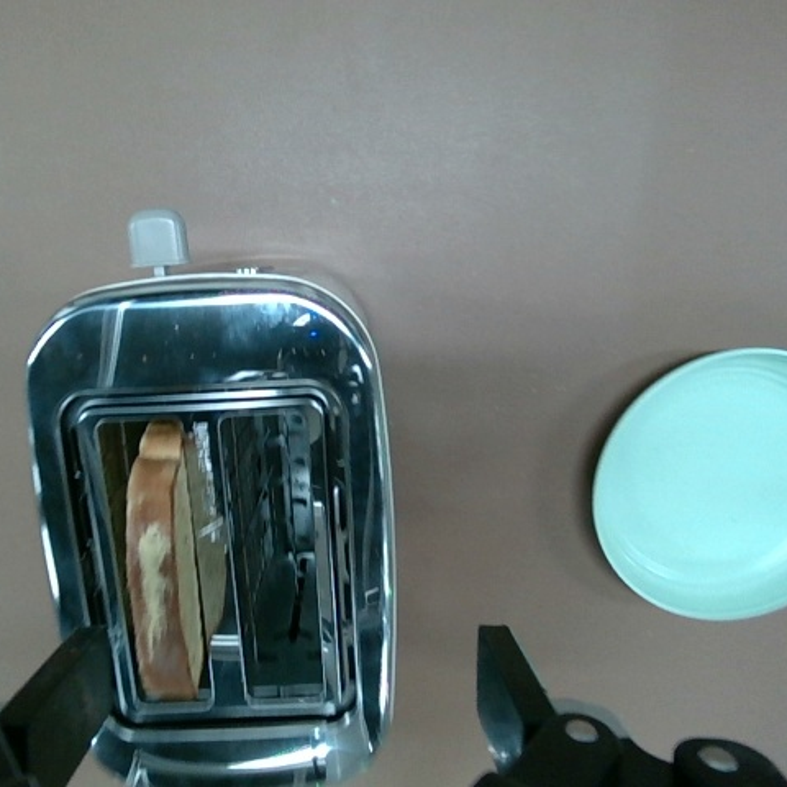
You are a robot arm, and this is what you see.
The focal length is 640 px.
Prompt: left or right to line up w/ the pale green plate near (725, 487)?
Response: right

Prompt: Determine if the end effector, advanced 8 in along its pointing direction, would still be short of the pale green plate near (725, 487).
Response: yes

